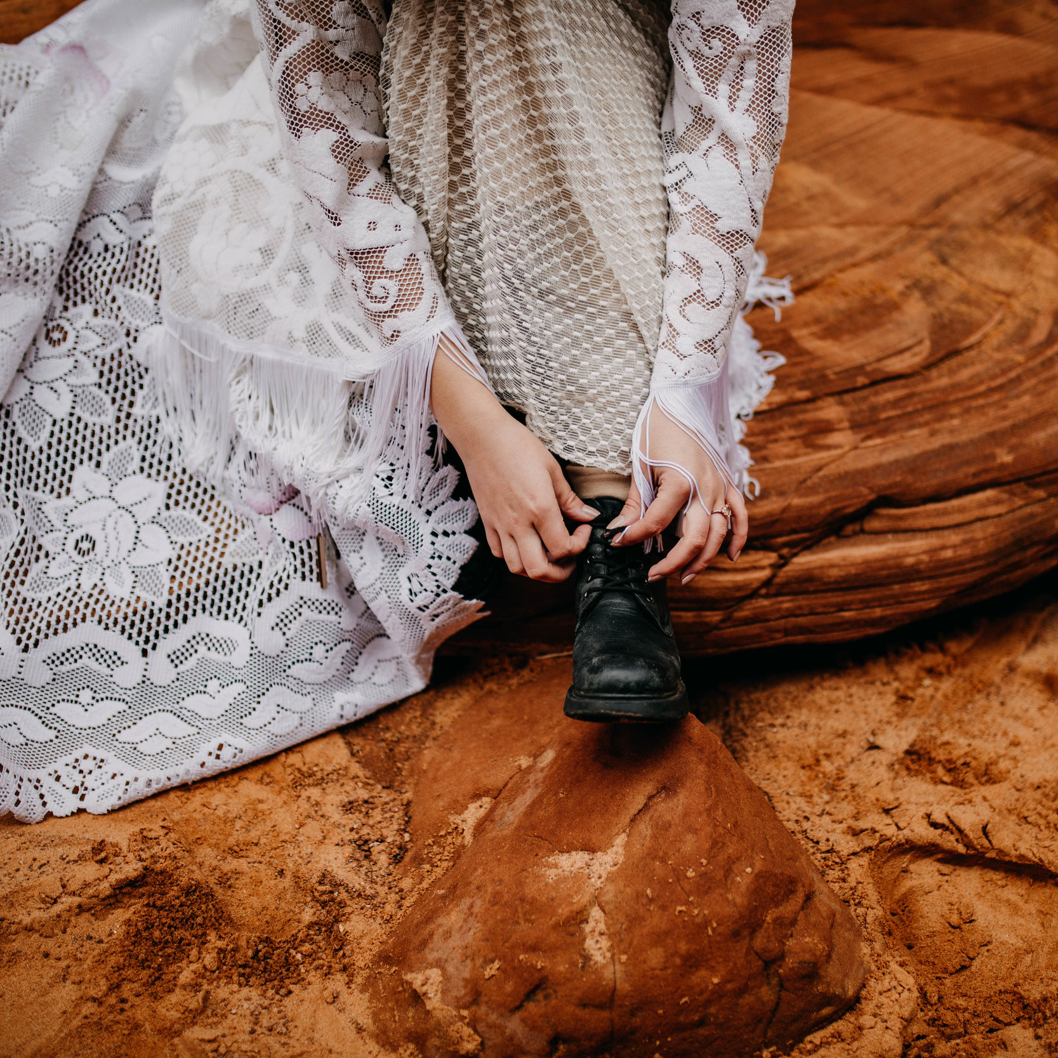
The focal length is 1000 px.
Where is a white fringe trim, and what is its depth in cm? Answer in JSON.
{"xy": [297, 411], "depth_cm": 92.5}
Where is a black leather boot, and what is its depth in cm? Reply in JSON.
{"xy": [621, 634], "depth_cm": 79.5}
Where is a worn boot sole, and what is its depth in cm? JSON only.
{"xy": [626, 706], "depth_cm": 76.0}
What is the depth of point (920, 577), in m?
1.113
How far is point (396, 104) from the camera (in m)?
0.860
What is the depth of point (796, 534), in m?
1.079
